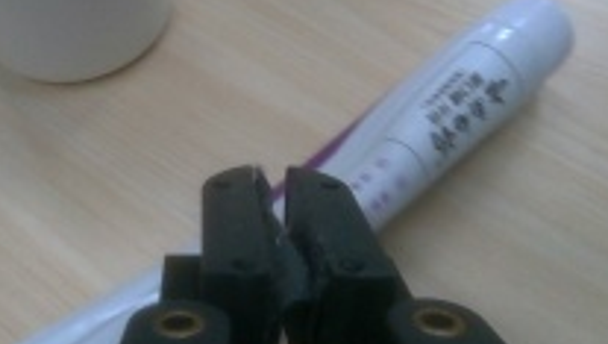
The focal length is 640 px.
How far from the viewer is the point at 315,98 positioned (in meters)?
0.215

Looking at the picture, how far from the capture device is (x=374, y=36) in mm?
232

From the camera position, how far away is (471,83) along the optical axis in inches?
7.00

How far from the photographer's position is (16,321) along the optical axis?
16.7 centimetres

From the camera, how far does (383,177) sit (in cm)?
16.0

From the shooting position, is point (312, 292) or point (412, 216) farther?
point (412, 216)

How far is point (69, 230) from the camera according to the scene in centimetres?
18.3

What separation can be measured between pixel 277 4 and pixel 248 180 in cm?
15.7

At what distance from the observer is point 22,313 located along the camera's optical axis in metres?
0.169

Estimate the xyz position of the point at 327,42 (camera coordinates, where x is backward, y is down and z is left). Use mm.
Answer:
(-229, -46, -8)

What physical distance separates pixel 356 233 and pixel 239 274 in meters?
0.018

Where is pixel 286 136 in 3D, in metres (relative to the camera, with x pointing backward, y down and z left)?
(-0.205, -0.011, 0.006)

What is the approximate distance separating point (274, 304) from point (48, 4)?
0.146 m

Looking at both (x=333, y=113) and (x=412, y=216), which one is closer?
(x=412, y=216)

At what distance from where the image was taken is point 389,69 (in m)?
0.223

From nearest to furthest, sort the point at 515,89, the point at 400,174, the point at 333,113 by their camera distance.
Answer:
the point at 400,174, the point at 515,89, the point at 333,113

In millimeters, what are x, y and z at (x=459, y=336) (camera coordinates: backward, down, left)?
(-70, 17, -16)

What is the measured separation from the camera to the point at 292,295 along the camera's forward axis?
0.079 meters

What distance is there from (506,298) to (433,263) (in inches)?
0.80

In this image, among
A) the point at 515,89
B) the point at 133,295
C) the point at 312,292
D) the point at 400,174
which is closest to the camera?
the point at 312,292

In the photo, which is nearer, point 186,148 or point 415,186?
point 415,186

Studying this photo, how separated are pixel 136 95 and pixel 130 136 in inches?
0.69

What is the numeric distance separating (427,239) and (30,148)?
0.417 feet
